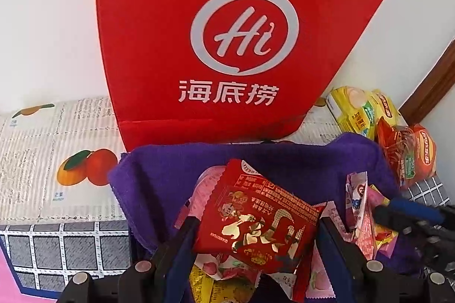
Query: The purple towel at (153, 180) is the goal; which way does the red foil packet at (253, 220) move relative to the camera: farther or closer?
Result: Farther
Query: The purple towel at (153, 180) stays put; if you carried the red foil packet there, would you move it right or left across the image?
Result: Left
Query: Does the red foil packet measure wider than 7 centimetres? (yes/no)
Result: No
